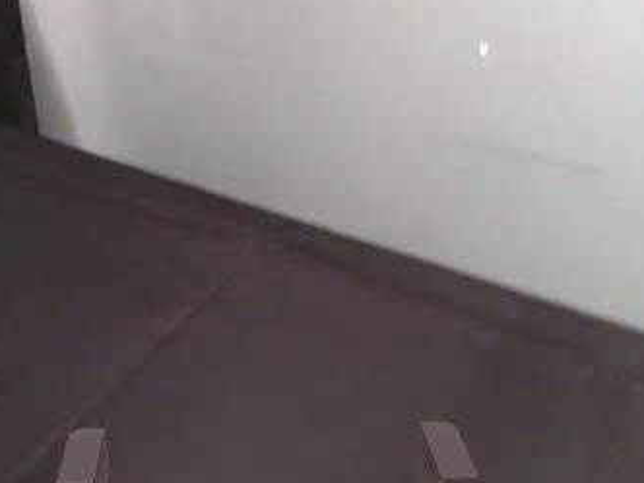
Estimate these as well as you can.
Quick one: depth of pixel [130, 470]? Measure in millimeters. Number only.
341

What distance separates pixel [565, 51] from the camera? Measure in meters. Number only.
0.644

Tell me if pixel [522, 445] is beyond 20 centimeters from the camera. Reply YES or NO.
YES

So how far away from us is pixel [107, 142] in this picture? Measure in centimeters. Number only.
97.8

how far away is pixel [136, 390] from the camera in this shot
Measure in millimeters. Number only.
382

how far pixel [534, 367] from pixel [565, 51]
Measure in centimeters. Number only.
33.1

